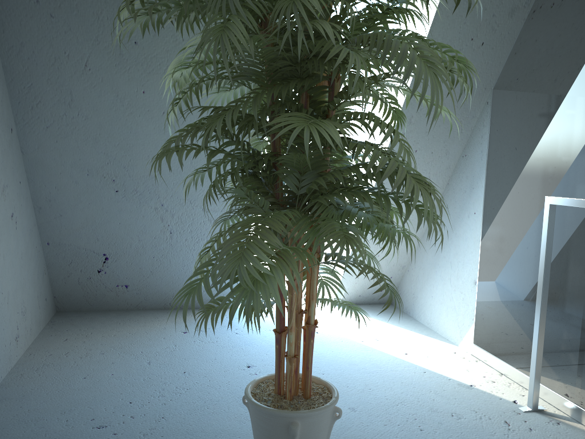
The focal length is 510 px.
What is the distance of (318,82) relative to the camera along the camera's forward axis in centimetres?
139

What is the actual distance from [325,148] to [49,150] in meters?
1.58

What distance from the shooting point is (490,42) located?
7.69 feet

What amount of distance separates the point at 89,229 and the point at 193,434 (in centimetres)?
140

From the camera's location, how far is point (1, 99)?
2.06 meters

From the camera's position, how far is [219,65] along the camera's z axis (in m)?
2.21

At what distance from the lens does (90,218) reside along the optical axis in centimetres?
267

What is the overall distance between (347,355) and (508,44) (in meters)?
1.69

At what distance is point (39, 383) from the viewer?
211 centimetres

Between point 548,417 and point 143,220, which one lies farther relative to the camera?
point 143,220

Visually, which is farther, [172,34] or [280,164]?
[172,34]

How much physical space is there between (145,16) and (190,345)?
5.86 ft

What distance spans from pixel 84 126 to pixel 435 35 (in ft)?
5.36

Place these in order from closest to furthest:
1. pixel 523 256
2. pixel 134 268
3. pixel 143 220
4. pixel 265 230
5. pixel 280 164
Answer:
pixel 265 230
pixel 280 164
pixel 523 256
pixel 143 220
pixel 134 268

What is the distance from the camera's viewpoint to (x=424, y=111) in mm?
2550

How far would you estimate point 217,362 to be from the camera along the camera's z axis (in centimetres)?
242

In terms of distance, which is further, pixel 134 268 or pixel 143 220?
pixel 134 268

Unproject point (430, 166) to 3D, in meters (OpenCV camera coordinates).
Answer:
(0.76, -0.30, 2.81)

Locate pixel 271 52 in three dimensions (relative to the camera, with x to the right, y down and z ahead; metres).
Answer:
(-0.06, -0.43, 1.30)

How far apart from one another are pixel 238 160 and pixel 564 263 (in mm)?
1424

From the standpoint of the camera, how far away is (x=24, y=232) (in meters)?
2.42

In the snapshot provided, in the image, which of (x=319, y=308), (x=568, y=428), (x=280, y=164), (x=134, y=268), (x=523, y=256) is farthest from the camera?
(x=319, y=308)

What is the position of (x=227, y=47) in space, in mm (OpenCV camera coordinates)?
(-135, -355, 1046)
